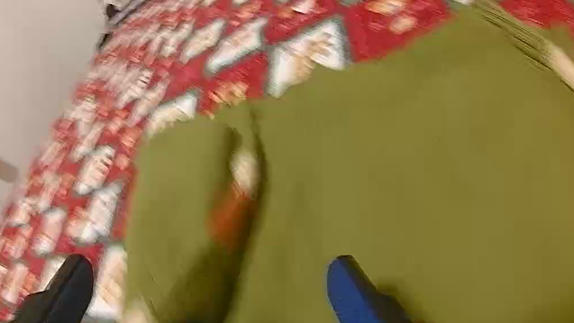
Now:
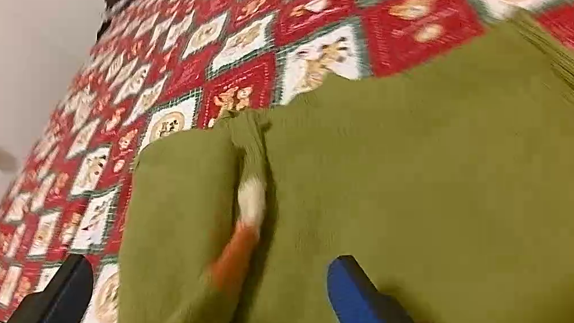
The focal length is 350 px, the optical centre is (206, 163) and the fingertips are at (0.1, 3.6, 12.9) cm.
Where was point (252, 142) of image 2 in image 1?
[246, 126]
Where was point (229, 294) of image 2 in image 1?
[226, 257]
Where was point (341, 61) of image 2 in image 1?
[326, 55]
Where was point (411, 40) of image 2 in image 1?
[388, 32]
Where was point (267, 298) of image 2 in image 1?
[260, 258]
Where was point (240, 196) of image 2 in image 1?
[236, 172]
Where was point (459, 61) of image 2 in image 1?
[429, 45]
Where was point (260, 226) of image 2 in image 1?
[254, 202]
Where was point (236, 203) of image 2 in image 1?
[231, 179]
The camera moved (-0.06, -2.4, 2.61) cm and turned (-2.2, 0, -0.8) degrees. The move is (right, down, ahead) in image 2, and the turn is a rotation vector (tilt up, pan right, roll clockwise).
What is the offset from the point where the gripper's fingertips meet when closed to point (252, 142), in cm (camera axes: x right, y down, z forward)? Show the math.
Same point in image 1: (246, 126)
Lens distortion: small
With the camera's turn undone = (246, 126) rotated by (2.2, 0, 0.8) degrees = (247, 113)
Disparity in y = 113 - 142 = -29 px
Pixels from centre = 113 - 163 = -50 px
Depth = (focal length * move down - pixels from centre * move ahead) / disparity = (350 * (-2.4) - (-50) * 2.61) / (-29) = (-840 - (-130.5)) / (-29) = -709.5 / (-29) = 24.5 cm
Right of the camera = (x - centre x) * depth / focal length = (252 - 206) * 24.5 / 350 = 3.2 cm
Down from the camera = (y - centre y) * depth / focal length = (142 - 163) * 24.5 / 350 = -1.5 cm
From the fingertips = (right, down, depth) - fingertips = (3.2, -1.5, 24.5) - (0.1, 3.6, 12.9) = (3.1, -5.1, 11.6) cm
Between the fingers? no
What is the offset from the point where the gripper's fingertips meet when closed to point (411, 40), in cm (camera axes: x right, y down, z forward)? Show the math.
Same point in image 1: (388, 32)
Lens distortion: large, but it mostly cancels out here
With the camera's turn undone = (388, 32) rotated by (2.2, 0, 0.8) degrees = (393, 19)
Disparity in y = 19 - 40 = -21 px
Pixels from centre = 19 - 163 = -144 px
Depth = (focal length * move down - pixels from centre * move ahead) / disparity = (350 * (-2.4) - (-144) * 2.61) / (-21) = (-840 - (-375.84)) / (-21) = -464.16 / (-21) = 22.1 cm
Right of the camera: about 15.5 cm
Down from the camera: about -9.3 cm
From the fingertips = (right, down, depth) - fingertips = (15.5, -9.3, 22.1) - (0.1, 3.6, 12.9) = (15.4, -12.9, 9.2) cm
Between the fingers? no
